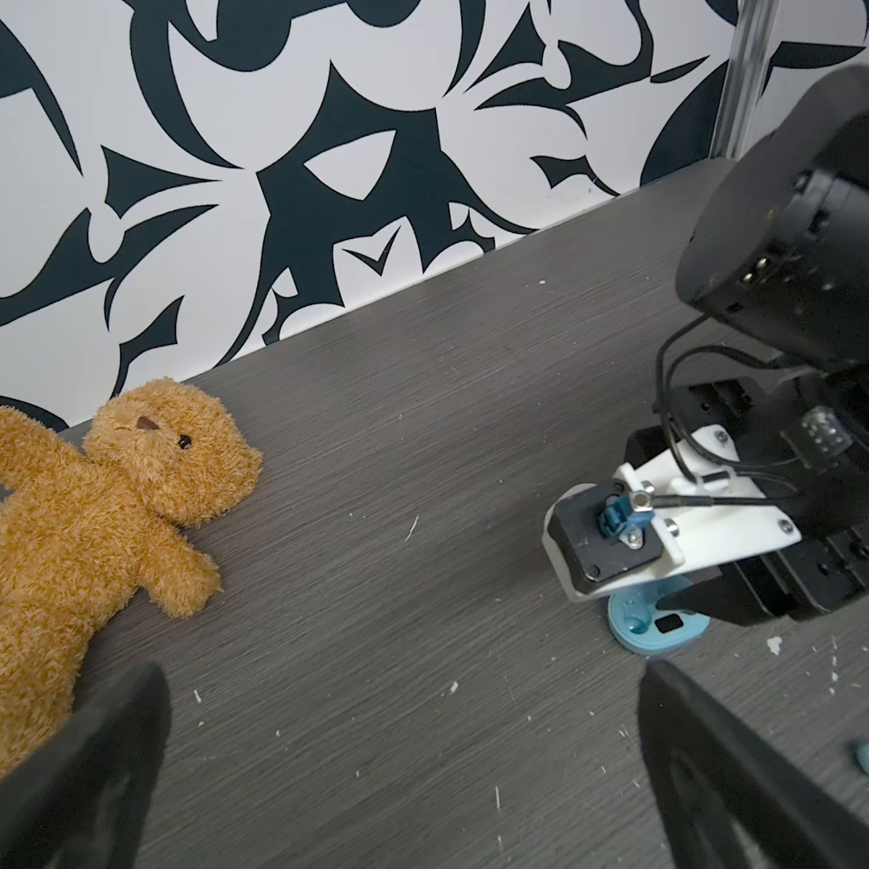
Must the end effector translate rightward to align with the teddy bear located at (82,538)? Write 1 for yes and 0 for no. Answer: 0
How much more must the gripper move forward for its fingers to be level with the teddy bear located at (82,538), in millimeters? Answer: Approx. 224 mm
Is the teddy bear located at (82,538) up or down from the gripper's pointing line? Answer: Down
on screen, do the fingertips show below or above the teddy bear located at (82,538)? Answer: Below
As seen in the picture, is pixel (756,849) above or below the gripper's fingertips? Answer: Below
